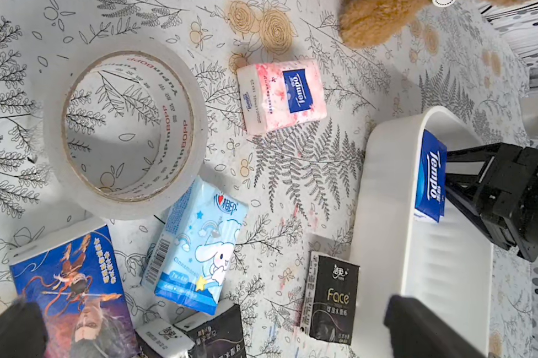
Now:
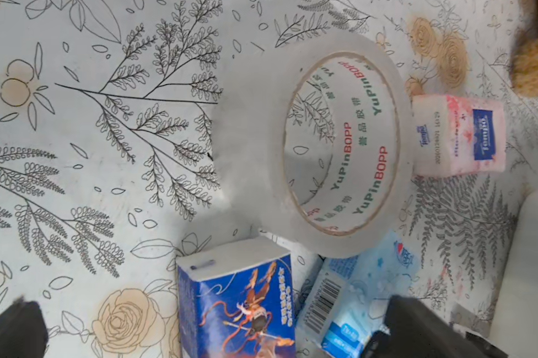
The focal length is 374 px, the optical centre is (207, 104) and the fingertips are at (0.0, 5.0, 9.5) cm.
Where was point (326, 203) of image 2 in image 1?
[151, 176]
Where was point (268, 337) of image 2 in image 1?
[91, 296]
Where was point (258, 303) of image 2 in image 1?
[76, 271]
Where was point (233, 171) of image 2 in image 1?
[53, 168]
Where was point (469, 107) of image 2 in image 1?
[279, 70]
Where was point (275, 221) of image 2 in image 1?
[87, 202]
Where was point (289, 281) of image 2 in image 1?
[108, 247]
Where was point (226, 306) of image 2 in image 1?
[43, 279]
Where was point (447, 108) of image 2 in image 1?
[257, 75]
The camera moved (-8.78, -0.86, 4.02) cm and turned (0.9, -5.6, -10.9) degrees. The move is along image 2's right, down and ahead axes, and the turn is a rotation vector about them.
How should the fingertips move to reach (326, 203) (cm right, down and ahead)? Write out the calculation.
In image 1: (151, 176)
Lens distortion: small
With the camera's turn undone = (151, 176) rotated by (-0.9, 5.6, 10.9) degrees = (175, 173)
Shift in x = 175 - 326 = -151 px
Pixels from centre = 175 - 207 = -32 px
Depth = (focal length × move right - pixels from centre × move ahead) / shift = (374 × (-8.78) - (-32) × 4.02) / (-151) = (-3283.72 - (-128.64)) / (-151) = -3155.08 / (-151) = 20.9 cm
Right of the camera ≈ 6.7 cm
Down from the camera ≈ 5.2 cm
From the fingertips = (right, down, depth) - fingertips = (6.7, 5.2, 20.9) - (0.0, 5.0, 9.5) = (6.7, 0.2, 11.4) cm
If I closed now, would that point be between the fingertips? no
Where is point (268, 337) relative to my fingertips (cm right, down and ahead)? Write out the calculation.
In image 1: (91, 296)
Lens distortion: small
With the camera's turn undone = (91, 296) rotated by (-0.9, 5.6, 10.9) degrees = (95, 276)
Shift in x = 95 - 268 = -173 px
Pixels from centre = 95 - 207 = -112 px
Depth = (focal length × move right - pixels from centre × move ahead) / shift = (374 × (-8.78) - (-112) × 4.02) / (-173) = (-3283.72 - (-450.24)) / (-173) = -2833.48 / (-173) = 16.4 cm
Right of the camera ≈ 2.7 cm
Down from the camera ≈ 9.6 cm
From the fingertips = (right, down, depth) - fingertips = (2.7, 9.6, 16.4) - (0.0, 5.0, 9.5) = (2.7, 4.6, 6.9) cm
If I closed now, would that point be between the fingertips? no
